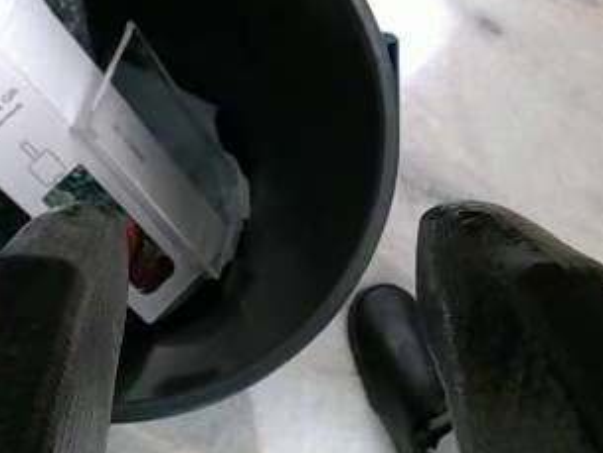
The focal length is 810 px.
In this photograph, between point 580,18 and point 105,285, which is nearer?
point 105,285

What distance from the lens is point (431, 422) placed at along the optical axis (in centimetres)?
66.0

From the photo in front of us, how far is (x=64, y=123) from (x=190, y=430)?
0.278 m

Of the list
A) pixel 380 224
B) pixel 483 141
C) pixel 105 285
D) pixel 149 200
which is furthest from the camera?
pixel 483 141

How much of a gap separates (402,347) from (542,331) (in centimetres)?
61.0

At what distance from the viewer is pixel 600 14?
0.788 m

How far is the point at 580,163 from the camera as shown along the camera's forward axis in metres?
0.761

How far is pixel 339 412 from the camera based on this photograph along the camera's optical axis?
0.679 m

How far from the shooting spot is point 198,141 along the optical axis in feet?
2.002

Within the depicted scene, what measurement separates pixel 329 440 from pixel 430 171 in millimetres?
246

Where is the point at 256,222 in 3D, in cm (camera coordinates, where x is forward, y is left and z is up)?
(59.6, 3.5, 0.4)

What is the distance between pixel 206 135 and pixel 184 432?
0.238 meters

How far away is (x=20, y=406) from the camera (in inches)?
2.35

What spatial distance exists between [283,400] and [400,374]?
96 mm

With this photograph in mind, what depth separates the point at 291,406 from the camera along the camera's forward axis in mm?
670

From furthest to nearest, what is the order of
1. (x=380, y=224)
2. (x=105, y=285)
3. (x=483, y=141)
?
(x=483, y=141) > (x=380, y=224) > (x=105, y=285)

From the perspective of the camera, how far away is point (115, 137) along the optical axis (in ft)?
1.793

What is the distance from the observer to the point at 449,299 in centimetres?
9.3

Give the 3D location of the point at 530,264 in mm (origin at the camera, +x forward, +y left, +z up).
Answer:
(80, -22, -3)

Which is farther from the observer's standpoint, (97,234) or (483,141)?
(483,141)

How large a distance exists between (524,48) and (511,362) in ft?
2.410

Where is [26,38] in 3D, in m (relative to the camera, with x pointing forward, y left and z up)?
(0.471, 0.168, 0.115)
